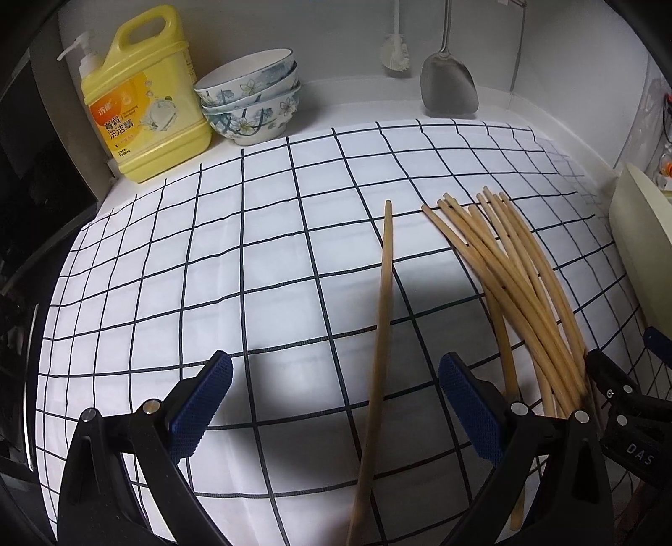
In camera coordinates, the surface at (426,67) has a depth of 23.5 cm.
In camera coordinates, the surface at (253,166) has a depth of 21.9 cm.
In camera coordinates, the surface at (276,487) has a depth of 9.3 cm.
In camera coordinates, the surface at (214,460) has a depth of 10.0 cm.
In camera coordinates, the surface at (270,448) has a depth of 10.4 cm.
